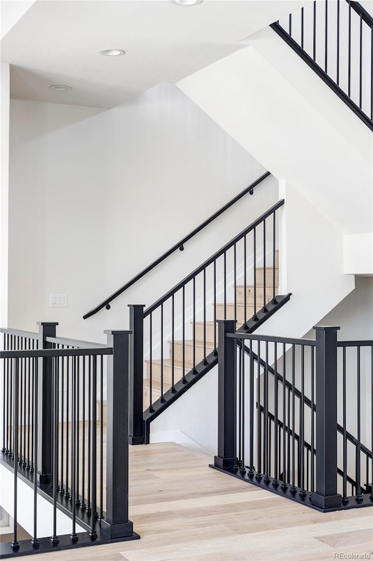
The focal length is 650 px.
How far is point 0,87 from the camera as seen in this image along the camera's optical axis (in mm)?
4707

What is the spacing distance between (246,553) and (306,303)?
3218 millimetres

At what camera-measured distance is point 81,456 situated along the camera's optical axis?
4.50 meters

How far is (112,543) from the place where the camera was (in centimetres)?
296

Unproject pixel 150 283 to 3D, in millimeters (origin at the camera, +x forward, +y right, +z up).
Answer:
(6328, -353, -28)

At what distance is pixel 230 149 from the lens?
689 cm

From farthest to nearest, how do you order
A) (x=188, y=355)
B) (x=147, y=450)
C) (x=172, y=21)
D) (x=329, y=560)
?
1. (x=188, y=355)
2. (x=147, y=450)
3. (x=172, y=21)
4. (x=329, y=560)

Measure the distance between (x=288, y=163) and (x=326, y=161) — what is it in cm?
42

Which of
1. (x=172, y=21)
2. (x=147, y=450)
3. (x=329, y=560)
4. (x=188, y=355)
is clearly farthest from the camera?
(x=188, y=355)

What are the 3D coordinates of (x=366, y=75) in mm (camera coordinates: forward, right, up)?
(6156, 1696, 1935)

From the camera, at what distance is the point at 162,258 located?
20.7 ft

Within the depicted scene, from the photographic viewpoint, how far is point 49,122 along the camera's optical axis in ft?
19.3

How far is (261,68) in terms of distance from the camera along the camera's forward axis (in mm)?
4504

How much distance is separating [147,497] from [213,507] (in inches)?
15.9

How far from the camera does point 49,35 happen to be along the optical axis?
4.17 metres

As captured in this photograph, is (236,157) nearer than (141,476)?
No

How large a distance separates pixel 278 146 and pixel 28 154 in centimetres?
221

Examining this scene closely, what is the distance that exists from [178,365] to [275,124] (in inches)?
87.6

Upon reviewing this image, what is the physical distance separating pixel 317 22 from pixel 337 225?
187 cm

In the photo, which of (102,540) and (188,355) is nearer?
(102,540)

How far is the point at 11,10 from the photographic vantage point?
409 cm

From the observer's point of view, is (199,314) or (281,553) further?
(199,314)

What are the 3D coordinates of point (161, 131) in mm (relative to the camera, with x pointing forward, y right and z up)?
(6449, -245, 1469)
